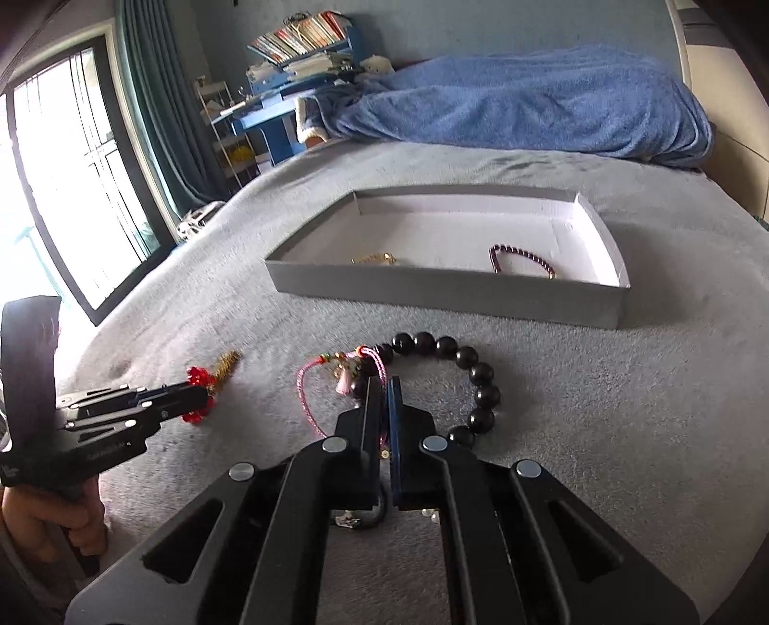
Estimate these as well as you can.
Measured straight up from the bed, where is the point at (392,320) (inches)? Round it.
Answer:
0 inches
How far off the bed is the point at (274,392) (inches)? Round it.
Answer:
0 inches
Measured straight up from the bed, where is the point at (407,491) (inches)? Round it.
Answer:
3 inches
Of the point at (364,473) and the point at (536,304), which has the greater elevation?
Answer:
the point at (364,473)
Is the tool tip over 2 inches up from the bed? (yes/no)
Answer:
no
